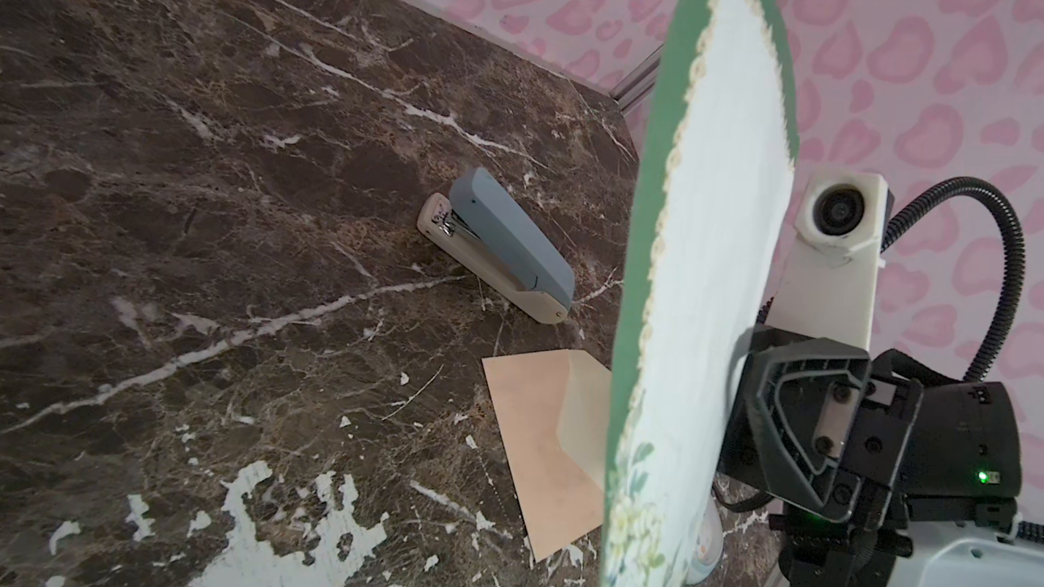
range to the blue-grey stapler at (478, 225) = 40.0 centimetres
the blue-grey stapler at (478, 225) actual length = 13.4 centimetres
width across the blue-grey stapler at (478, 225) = 6.8 centimetres
